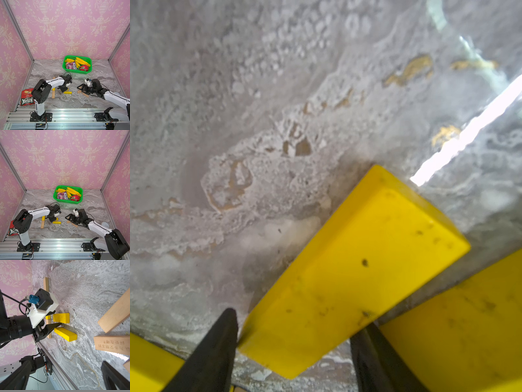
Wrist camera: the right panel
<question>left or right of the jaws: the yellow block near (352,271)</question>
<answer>right</answer>
